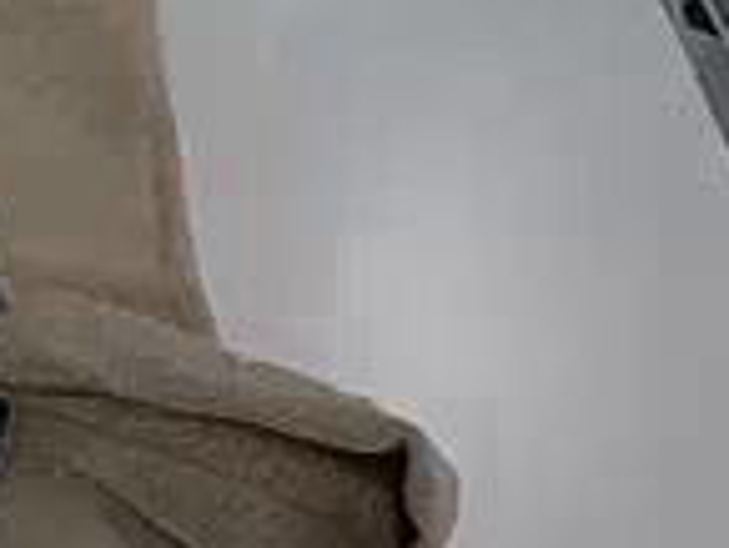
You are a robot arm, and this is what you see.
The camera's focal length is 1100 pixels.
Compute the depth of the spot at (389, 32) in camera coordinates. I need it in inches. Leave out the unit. 21.2
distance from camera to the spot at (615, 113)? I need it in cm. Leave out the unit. 60.6
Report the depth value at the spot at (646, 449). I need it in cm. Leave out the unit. 45.2
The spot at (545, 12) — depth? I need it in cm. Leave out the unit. 63.2
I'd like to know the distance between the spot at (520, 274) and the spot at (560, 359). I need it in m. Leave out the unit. 0.043
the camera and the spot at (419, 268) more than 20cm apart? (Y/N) Y
